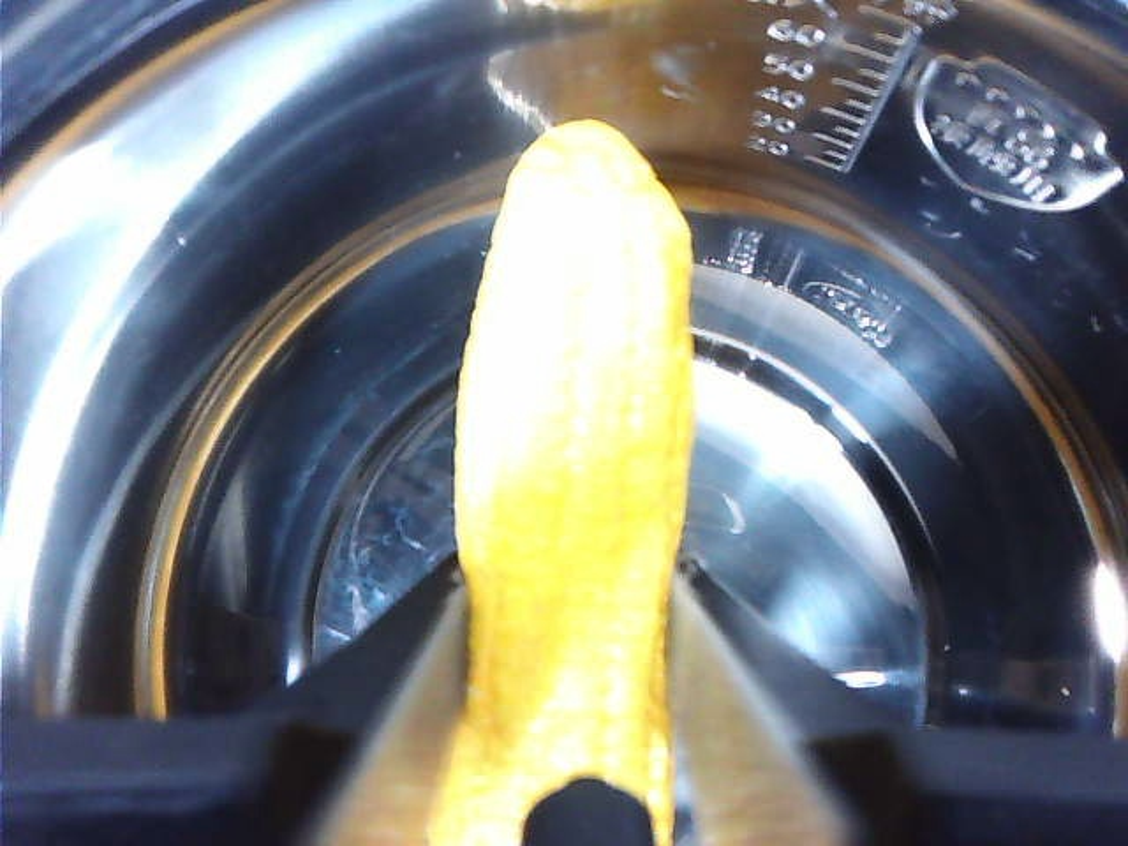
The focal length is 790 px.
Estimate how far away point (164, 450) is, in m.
0.156
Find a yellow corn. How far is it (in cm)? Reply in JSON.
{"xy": [575, 443], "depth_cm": 10.8}
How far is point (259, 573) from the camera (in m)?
0.183
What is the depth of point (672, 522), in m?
0.114
